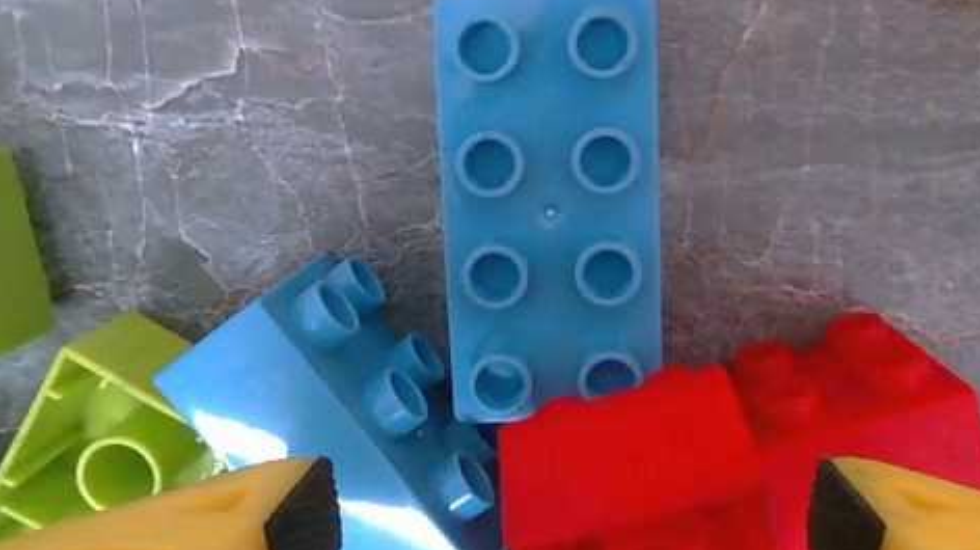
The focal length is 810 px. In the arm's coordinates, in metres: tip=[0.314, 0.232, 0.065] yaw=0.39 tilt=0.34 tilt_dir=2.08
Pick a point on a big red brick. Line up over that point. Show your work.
Big red brick: pixel (665, 511)
Spot straight below the gripper: (574, 465)
Error right in the image ≈ 0.011 m
Error up in the image ≈ -0.003 m
Image right, in the arm's axes = (cos(yaw), sin(yaw)) = (cos(0.39), sin(0.39)) = (0.925, 0.380)
Image up, in the arm's axes = (-sin(yaw), cos(yaw)) = (-0.380, 0.925)
Move = error right · image right + error up · image up = 0.011 · (0.925, 0.380) + (-0.003) · (-0.380, 0.925) = (0.011, 0.001) m
New position = tip + move = (0.314, 0.232) + (0.011, 0.001) = (0.325, 0.233) m
Distance to move = √(0.011² + 0.001²) = 0.011 m
Lined up before the move (within 0.02 m)? 0.011 < 0.02, so yes
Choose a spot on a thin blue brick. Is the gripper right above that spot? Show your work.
Thin blue brick: pixel (385, 470)
Spot straight below the gripper: (574, 465)
Error right in the image ≈ -0.027 m
Error up in the image ≈ -0.004 m
Image right, in the arm's axes = (cos(yaw), sin(yaw)) = (cos(0.39), sin(0.39)) = (0.925, 0.380)
Image up, in the arm's axes = (-sin(yaw), cos(yaw)) = (-0.380, 0.925)
Move = error right · image right + error up · image up = -0.027 · (0.925, 0.380) + (-0.004) · (-0.380, 0.925) = (-0.023, -0.014) m
New position = tip + move = (0.314, 0.232) + (-0.023, -0.014) = (0.291, 0.218) m
Distance to move = √((-0.023)² + (-0.014)²) = 0.027 m
Lined up (within 0.02 m)? 0.027 ≥ 0.02, so no
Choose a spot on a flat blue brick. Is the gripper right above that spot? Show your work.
Flat blue brick: pixel (545, 204)
Spot straight below the gripper: (574, 465)
Error right in the image ≈ -0.006 m
Error up in the image ≈ 0.031 m
Image right, in the arm's axes = (cos(yaw), sin(yaw)) = (cos(0.39), sin(0.39)) = (0.925, 0.380)
Image up, in the arm's axes = (-sin(yaw), cos(yaw)) = (-0.380, 0.925)
Move = error right · image right + error up · image up = -0.006 · (0.925, 0.380) + 0.031 · (-0.380, 0.925) = (-0.017, 0.026) m
New position = tip + move = (0.314, 0.232) + (-0.017, 0.026) = (0.297, 0.258) m
Distance to move = √((-0.017)² + 0.026²) = 0.031 m
Lined up (within 0.02 m)? 0.031 ≥ 0.02, so no
